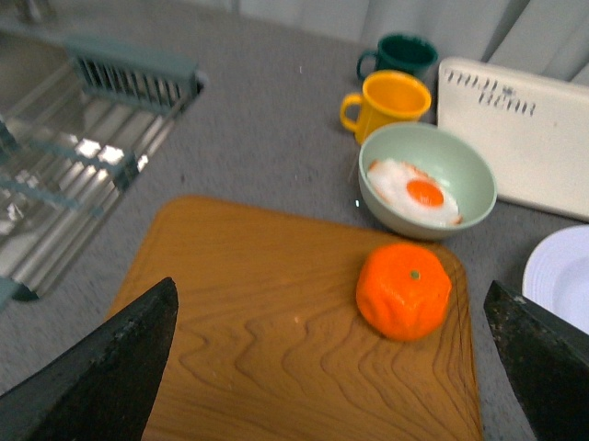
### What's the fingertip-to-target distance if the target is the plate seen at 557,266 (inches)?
About 13.1 in.

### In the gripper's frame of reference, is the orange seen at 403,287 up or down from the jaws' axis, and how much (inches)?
Move 4.1 in down.

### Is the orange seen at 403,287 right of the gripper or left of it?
Right, judging by the image.

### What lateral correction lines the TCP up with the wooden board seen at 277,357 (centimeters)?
About 2.3 cm to the left, I think.

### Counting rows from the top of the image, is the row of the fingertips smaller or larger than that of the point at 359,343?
The row number is smaller for the fingertips.

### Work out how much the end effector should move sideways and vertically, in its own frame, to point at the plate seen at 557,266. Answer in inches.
Shift 9.2 in to the right and 5.3 in down.

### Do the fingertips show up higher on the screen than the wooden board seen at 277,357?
Yes.

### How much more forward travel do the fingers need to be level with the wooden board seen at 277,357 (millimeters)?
Around 116 mm to go.

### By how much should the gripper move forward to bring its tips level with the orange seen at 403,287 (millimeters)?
127 mm along the approach axis.

